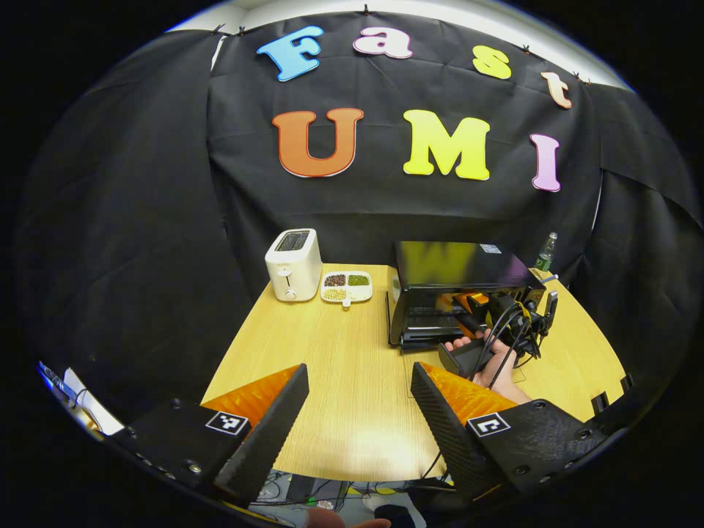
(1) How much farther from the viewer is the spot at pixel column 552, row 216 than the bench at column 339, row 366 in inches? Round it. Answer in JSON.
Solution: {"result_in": 11}
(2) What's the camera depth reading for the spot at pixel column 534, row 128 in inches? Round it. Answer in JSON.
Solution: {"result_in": 22}
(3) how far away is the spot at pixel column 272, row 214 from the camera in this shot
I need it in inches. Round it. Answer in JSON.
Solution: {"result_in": 30}
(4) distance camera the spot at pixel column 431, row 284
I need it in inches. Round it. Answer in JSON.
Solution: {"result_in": 15}
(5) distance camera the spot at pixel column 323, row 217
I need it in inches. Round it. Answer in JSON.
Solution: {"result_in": 31}
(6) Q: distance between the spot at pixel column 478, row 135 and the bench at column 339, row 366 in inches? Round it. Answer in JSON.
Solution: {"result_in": 36}
